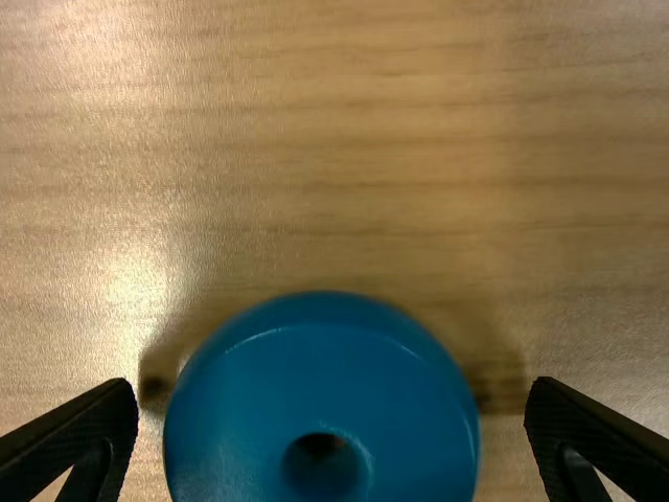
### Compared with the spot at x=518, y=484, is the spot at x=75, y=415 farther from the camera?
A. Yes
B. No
B

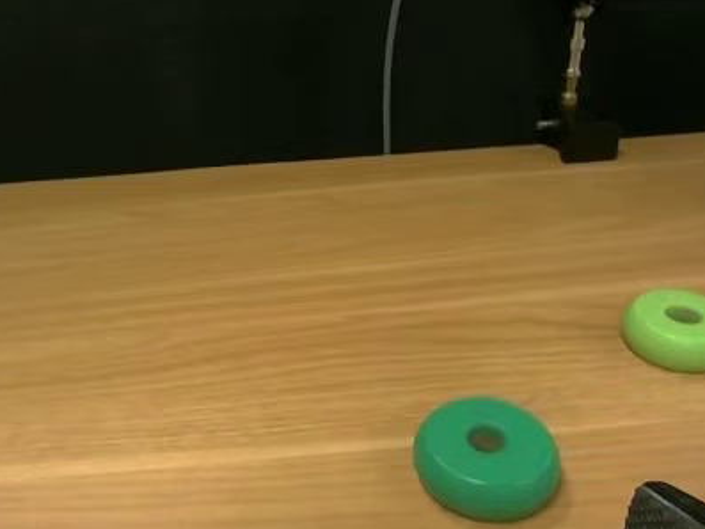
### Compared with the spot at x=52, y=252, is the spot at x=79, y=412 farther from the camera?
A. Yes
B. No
B

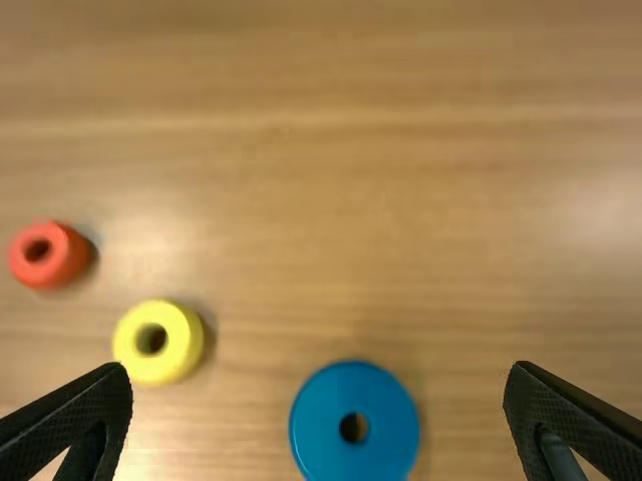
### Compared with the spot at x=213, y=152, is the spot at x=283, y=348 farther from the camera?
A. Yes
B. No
B

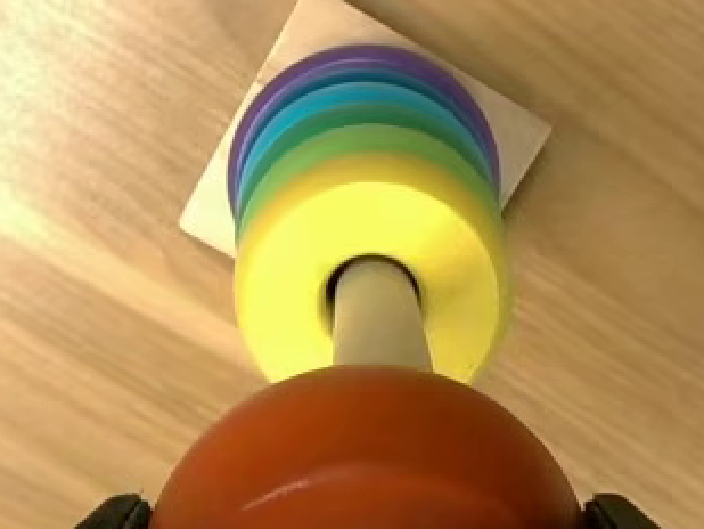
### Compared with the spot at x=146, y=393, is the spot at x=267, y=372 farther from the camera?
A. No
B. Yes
A

